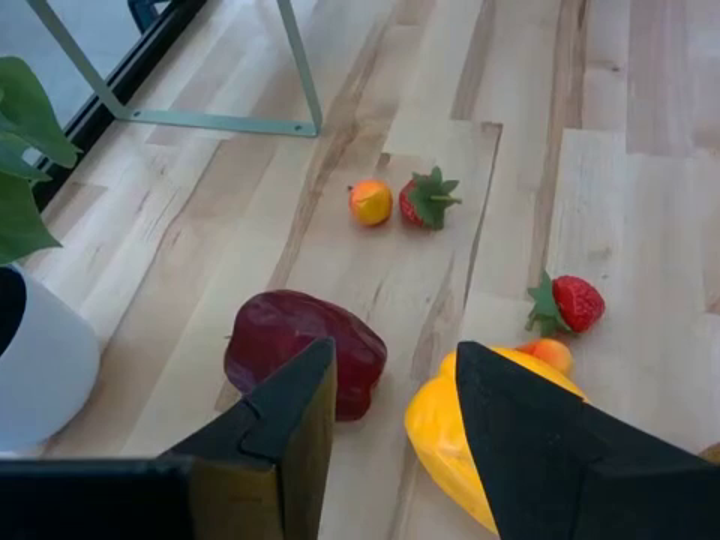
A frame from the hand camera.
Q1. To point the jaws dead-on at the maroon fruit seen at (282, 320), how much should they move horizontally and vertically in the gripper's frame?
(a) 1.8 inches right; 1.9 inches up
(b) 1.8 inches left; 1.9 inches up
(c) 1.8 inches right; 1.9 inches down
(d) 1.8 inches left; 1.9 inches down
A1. d

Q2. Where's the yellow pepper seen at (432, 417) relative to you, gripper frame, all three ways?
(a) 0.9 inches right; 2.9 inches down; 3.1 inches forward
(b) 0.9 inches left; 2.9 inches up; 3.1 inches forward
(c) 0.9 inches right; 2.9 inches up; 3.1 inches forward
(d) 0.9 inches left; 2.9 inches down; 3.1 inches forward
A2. a

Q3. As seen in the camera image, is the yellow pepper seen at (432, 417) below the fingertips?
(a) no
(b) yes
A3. b

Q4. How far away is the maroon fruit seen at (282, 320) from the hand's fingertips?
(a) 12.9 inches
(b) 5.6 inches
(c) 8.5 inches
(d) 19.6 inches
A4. b

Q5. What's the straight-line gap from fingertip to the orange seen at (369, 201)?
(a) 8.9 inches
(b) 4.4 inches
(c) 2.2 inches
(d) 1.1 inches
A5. a

